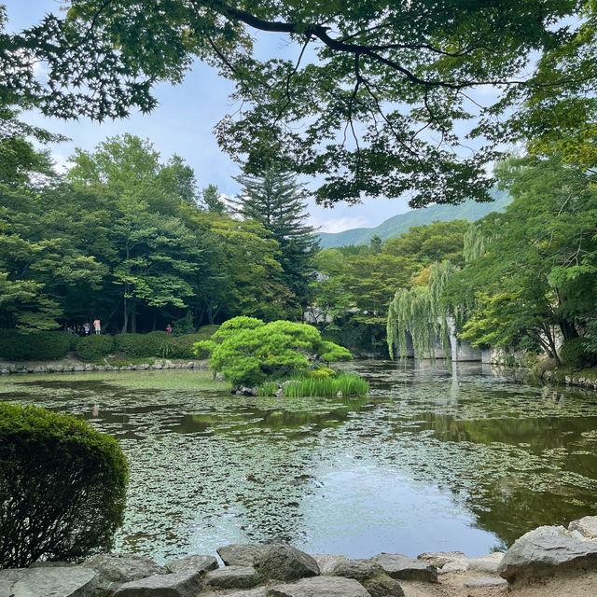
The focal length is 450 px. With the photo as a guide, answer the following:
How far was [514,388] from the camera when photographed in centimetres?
1218

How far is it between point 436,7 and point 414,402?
8518 mm

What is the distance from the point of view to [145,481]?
15.6 feet

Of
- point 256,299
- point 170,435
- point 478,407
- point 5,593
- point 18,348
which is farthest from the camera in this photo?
point 256,299

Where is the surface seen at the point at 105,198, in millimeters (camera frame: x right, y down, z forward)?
(-10394, -5411, 24438)

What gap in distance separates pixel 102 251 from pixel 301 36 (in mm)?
22798

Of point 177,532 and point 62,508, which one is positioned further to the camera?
point 177,532

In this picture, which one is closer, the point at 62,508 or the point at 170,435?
the point at 62,508

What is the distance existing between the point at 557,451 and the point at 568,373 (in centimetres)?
800

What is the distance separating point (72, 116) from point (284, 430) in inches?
211

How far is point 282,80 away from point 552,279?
23.0 feet

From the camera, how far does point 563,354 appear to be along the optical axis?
13109mm

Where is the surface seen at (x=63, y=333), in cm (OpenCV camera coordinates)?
(-1099, 164, 2122)

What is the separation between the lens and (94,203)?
23828 millimetres

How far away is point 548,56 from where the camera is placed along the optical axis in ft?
13.9

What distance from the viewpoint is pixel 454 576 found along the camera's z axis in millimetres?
2699

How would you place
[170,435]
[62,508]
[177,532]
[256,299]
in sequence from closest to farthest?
[62,508], [177,532], [170,435], [256,299]

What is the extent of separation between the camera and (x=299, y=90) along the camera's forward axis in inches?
155

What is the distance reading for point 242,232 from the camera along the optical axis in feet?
91.0

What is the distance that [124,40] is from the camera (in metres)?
3.15

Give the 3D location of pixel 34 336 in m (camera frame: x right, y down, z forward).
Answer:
(-11.68, 1.67, 20.08)

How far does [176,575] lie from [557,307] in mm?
12903

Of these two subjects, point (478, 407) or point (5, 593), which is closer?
point (5, 593)
